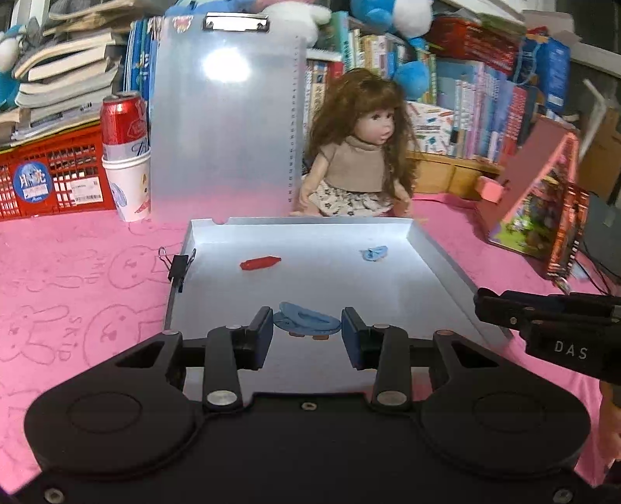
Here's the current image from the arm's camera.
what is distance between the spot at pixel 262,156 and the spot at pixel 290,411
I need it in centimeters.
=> 38.4 cm
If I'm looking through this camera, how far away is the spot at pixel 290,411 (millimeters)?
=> 56 mm
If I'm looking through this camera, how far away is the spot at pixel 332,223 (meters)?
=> 0.368 m
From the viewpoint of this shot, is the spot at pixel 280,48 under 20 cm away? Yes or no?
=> no
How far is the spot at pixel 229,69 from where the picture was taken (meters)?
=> 0.350 m
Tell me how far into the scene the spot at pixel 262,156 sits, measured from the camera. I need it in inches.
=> 15.7 in
